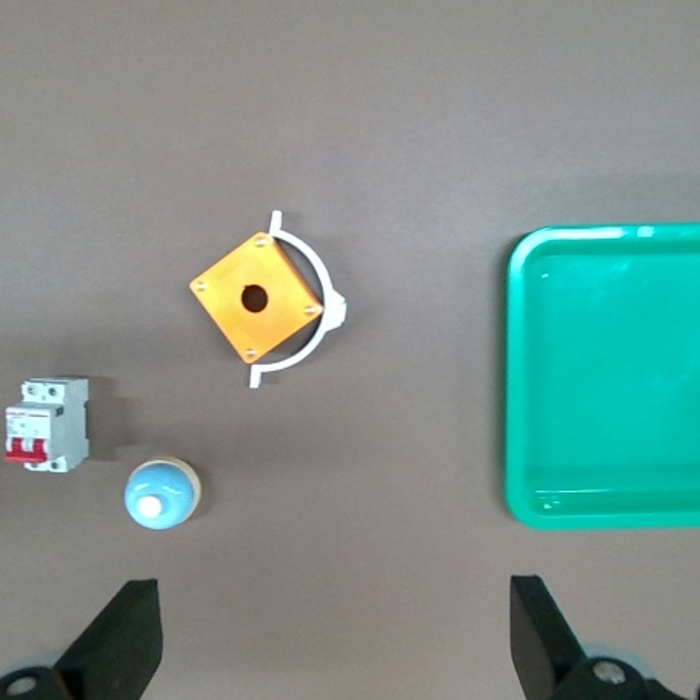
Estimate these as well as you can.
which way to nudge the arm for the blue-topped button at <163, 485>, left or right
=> Left.
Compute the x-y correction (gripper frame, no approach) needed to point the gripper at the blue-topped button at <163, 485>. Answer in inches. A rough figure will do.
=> 7 in to the left / 3 in down.
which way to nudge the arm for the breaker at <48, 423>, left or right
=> Left.
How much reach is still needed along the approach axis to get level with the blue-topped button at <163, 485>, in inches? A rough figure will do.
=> About 14 in.
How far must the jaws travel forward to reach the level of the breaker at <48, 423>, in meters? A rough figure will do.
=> About 0.32 m.
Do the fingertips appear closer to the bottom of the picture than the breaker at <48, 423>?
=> Yes.
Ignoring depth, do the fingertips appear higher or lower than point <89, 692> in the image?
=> Higher.
